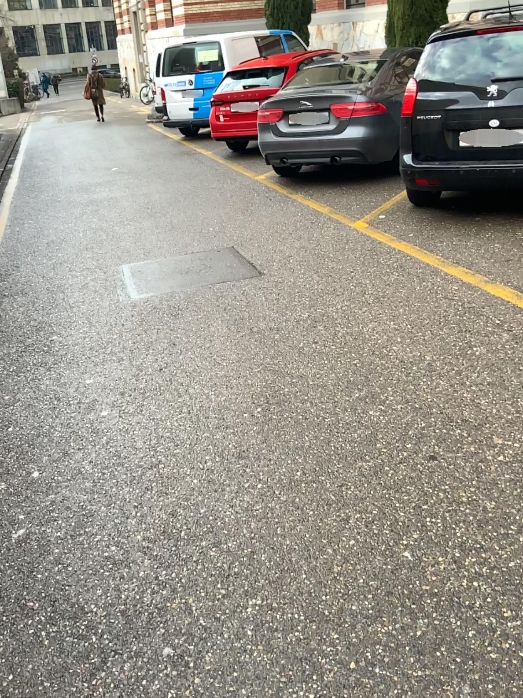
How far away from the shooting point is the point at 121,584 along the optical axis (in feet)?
7.46

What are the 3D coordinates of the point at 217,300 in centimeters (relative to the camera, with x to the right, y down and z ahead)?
(-30, -33, 474)

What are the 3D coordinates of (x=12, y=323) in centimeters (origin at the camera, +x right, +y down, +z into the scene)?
(-166, -17, 465)

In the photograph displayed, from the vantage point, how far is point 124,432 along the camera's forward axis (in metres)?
3.19

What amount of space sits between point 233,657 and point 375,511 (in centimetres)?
77

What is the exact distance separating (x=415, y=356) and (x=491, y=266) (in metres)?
1.50

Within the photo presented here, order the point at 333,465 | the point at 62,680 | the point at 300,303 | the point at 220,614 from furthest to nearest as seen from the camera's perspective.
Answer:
the point at 300,303 → the point at 333,465 → the point at 220,614 → the point at 62,680

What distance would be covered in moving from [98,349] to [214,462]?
1536mm

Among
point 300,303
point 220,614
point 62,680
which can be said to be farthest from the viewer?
point 300,303

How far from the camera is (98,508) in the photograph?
2.67 metres

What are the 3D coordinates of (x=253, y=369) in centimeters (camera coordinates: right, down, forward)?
(-4, 11, 370)

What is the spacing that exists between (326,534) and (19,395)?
2.01 m

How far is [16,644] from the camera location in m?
2.08

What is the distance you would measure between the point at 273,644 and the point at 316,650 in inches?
4.8

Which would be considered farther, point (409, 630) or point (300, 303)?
point (300, 303)

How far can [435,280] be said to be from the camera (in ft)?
15.3

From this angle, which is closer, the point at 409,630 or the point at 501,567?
the point at 409,630

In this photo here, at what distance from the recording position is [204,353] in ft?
13.0

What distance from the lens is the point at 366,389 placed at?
3.38 meters

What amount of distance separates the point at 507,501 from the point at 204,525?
1.07 metres

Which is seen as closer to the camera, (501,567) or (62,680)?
(62,680)

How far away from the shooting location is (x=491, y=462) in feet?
8.91

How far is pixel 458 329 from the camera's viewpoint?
3.91 metres
